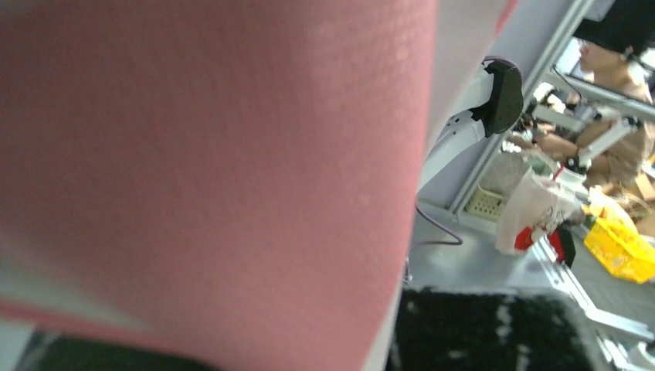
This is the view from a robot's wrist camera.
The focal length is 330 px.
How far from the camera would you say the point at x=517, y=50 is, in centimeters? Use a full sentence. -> The distance between the lens and the point at x=517, y=50 is 65.4 centimeters.
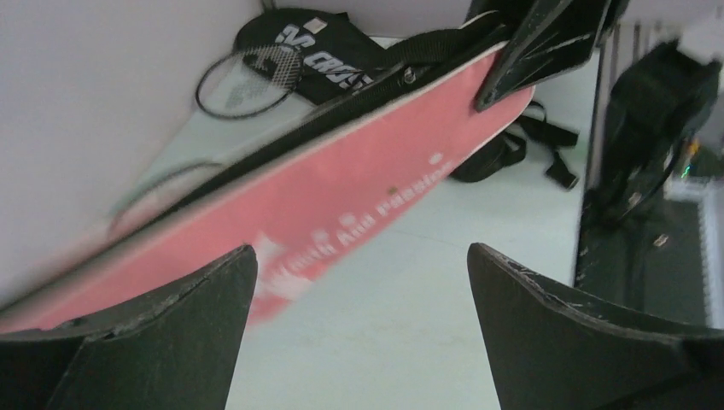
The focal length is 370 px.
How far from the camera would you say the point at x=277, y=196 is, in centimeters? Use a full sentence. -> The distance between the lens and the point at x=277, y=196 is 22.3 centimeters.
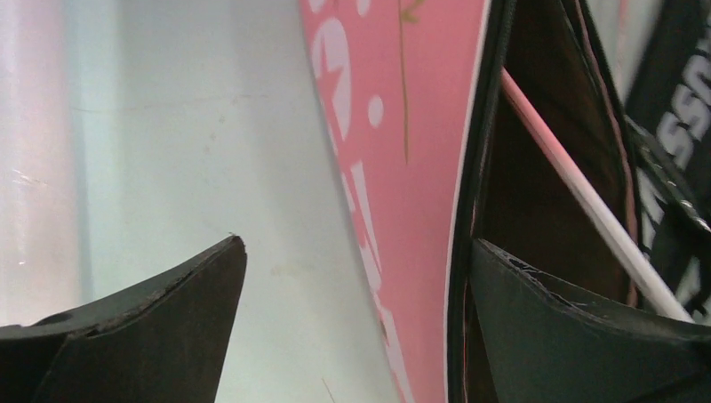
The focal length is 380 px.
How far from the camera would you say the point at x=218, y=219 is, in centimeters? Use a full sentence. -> The distance between the lens and the point at x=218, y=219 is 30.1 centimeters.
